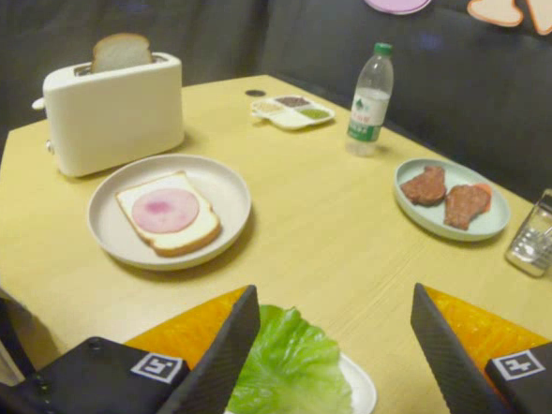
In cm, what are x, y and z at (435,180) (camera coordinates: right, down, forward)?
(22.9, -4.1, 40.1)

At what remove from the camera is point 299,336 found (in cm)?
23.0

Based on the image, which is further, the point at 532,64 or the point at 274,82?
the point at 274,82

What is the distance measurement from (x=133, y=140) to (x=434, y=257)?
0.417 meters

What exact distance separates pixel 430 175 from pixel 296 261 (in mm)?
258

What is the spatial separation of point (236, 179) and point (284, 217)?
75 millimetres

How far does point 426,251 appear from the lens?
1.038 feet

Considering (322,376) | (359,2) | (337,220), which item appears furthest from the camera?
(359,2)

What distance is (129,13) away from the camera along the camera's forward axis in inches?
23.27

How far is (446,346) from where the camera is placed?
0.086 metres

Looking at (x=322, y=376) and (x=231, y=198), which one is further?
(x=231, y=198)

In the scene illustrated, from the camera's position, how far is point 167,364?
77mm

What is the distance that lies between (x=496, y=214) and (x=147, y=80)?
0.515 m

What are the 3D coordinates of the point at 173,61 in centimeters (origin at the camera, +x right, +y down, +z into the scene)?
(-15.1, -21.7, 36.0)

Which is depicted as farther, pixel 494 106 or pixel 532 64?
pixel 494 106

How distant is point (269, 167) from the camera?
1.439 ft

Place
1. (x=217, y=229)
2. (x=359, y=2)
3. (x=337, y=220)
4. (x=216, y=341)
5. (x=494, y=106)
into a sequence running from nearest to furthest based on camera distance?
(x=216, y=341), (x=217, y=229), (x=337, y=220), (x=494, y=106), (x=359, y=2)

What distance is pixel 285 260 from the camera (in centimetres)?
30.7

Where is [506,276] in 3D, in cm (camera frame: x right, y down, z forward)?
(26.2, 10.6, 28.0)

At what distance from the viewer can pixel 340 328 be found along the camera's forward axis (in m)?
0.246

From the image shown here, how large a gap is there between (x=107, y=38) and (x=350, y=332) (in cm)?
46.2

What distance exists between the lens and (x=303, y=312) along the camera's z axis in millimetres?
260

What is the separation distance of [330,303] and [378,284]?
55mm
